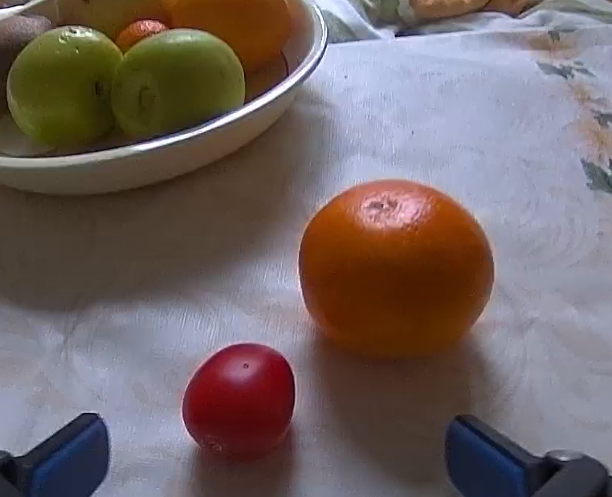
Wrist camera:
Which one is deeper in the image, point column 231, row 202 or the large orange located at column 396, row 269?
Point column 231, row 202.
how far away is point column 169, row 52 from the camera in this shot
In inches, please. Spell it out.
Eight inches.
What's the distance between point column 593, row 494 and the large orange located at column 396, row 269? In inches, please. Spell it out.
Four inches.
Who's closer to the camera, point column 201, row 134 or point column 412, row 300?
Point column 412, row 300.
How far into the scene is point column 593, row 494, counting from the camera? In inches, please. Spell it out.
Three inches.
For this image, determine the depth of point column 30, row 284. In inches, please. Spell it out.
Eight inches.
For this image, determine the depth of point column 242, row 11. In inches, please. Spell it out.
Ten inches.
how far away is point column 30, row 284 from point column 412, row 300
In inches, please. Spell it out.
Five inches.
